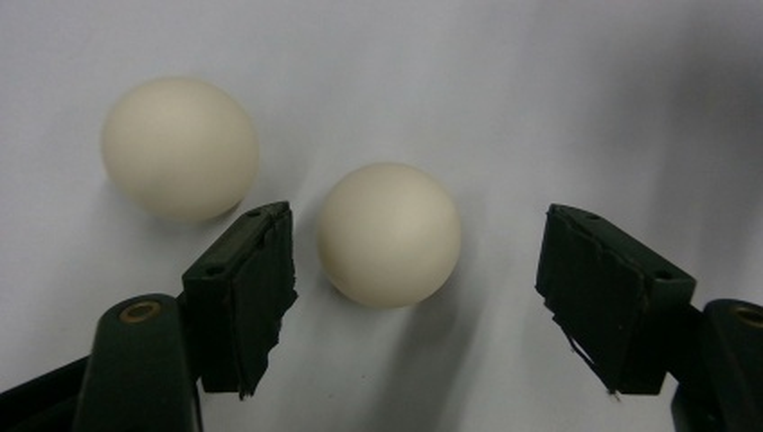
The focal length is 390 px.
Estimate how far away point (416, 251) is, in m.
0.094
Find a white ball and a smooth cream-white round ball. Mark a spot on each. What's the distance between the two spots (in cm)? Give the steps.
White ball: pixel (387, 220), depth ≈ 9.3 cm
Smooth cream-white round ball: pixel (179, 139), depth ≈ 9.4 cm
Gap in the image plane ≈ 5.4 cm
Depth gap = 9.4 − 9.3 = 0.1 cm
Straight-line distance = √(gap in the image plane² + depth gap²) = √(5.4² + 0.1²) = 5.4 cm
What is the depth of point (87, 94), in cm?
13.3
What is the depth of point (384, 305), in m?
0.101
